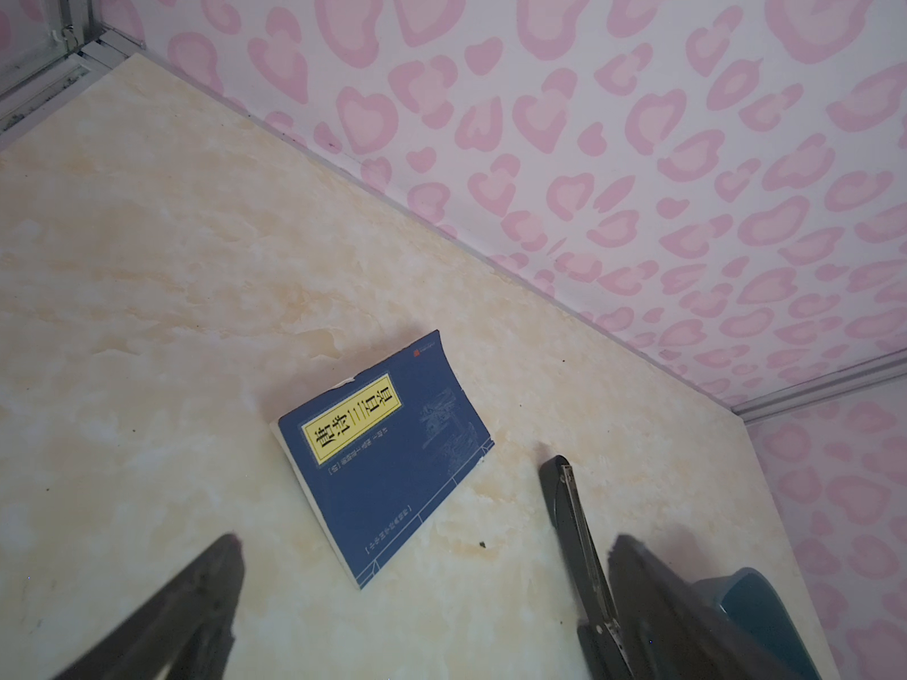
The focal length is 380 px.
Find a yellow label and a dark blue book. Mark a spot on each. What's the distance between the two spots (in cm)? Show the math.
Yellow label: at (355, 416), depth ~ 31.3 cm
Dark blue book: at (385, 442), depth ~ 32.4 cm
Offset across the image ~ 3.3 cm
Depth offset = 32.4 - 31.3 = 1.1 cm
Distance = sqrt(offset across the image**2 + depth offset**2) = sqrt(3.3**2 + 1.1**2) = 3.5 cm
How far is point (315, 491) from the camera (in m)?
0.276
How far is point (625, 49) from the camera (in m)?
0.377
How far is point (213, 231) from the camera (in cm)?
34.7
